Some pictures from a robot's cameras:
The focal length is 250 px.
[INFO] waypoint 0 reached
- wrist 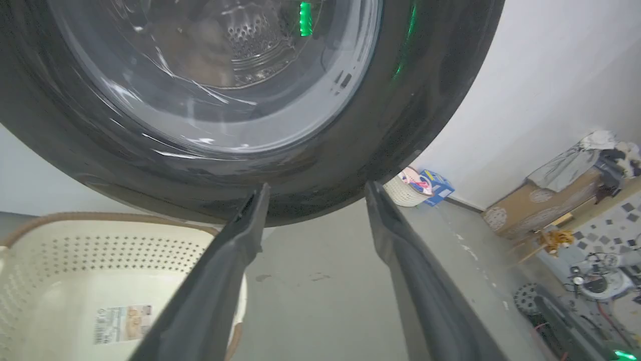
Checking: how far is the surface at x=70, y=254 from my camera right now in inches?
13.6

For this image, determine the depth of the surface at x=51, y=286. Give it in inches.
13.5

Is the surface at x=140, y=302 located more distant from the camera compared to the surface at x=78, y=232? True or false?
true

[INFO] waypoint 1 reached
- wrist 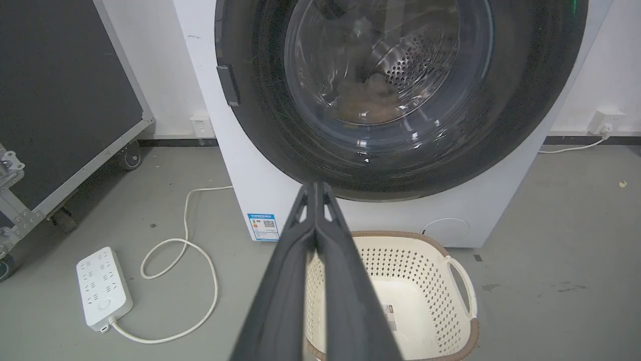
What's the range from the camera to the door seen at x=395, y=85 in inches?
16.9

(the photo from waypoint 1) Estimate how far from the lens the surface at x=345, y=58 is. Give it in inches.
16.0

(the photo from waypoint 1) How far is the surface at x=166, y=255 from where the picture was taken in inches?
27.6

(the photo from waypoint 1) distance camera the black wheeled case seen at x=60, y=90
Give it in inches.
27.9

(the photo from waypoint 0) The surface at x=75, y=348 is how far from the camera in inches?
13.6

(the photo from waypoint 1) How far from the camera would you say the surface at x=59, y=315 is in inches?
22.7

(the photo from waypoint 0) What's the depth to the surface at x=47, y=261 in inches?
12.3

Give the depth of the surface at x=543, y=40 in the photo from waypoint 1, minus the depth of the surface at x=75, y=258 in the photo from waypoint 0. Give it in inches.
-2.4

